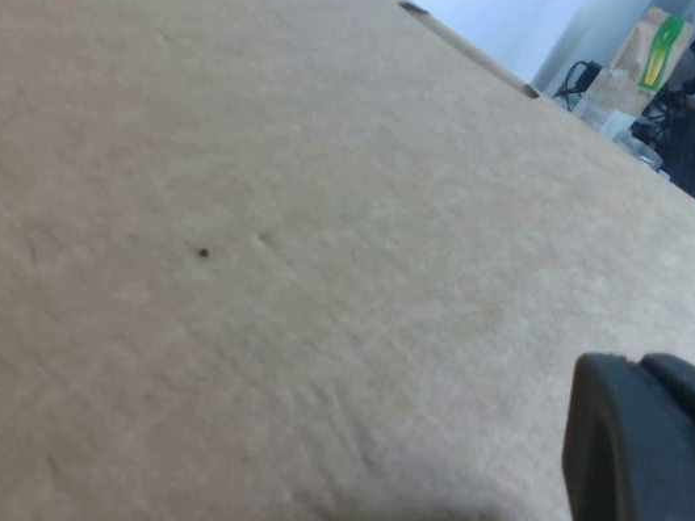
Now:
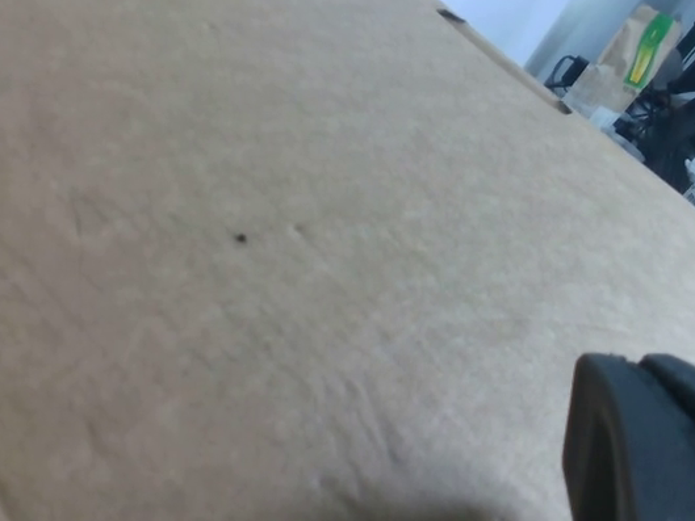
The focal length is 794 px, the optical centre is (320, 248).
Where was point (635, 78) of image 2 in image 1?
[649, 80]
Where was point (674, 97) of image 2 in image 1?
[690, 98]
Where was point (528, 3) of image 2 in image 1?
[537, 12]
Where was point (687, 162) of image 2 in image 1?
out of view
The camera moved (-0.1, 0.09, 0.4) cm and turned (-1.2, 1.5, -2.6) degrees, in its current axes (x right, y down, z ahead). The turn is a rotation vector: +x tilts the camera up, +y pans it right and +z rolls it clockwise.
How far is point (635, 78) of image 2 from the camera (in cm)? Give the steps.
Same point in image 1: (649, 80)
Lens distortion: small
Corrected for the turn = (649, 80) rotated by (1.2, -1.5, 2.6) degrees = (634, 79)
Disparity in x = 634 - 635 = -1 px, too small to triangulate
Estimated depth ≈ 105.9 cm
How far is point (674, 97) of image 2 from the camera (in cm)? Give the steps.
Same point in image 1: (690, 98)
Lens distortion: small
Corrected for the turn = (690, 98) rotated by (1.2, -1.5, 2.6) degrees = (673, 99)
Disparity in y = 99 - 97 = 2 px, too small to triangulate
Estimated depth ≈ 134.9 cm
